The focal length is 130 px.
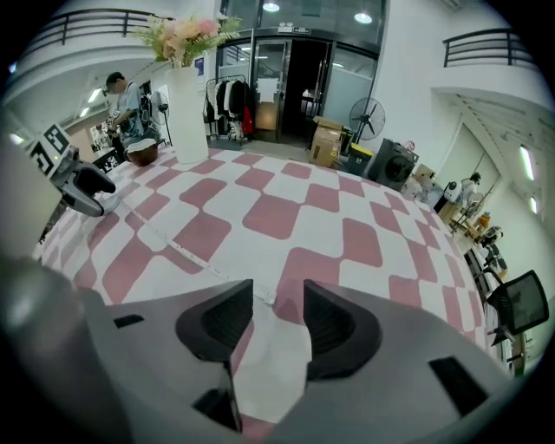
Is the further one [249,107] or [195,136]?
[249,107]

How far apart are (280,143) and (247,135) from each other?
83.2 centimetres

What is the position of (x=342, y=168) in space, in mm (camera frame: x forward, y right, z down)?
(2159, 1155, -894)

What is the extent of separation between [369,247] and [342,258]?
56 mm

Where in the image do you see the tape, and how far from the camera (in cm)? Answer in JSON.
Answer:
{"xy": [192, 256], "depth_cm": 13.3}

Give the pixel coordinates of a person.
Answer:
[132,100]

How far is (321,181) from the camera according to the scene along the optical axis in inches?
11.29

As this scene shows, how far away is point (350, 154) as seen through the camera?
190.6cm

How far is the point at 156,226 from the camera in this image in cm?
15.3

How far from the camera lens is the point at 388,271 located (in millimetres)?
139

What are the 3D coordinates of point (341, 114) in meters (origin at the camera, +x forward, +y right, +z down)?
(2.154, 1.290, -2.152)

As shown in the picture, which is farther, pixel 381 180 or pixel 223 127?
pixel 223 127

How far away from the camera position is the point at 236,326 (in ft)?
0.233

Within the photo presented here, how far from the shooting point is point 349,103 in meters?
1.965

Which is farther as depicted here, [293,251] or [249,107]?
[249,107]

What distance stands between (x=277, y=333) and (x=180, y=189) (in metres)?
0.274

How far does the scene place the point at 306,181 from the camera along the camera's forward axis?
0.278 m

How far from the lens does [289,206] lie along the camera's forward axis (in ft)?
0.692

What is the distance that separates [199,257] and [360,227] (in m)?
0.232
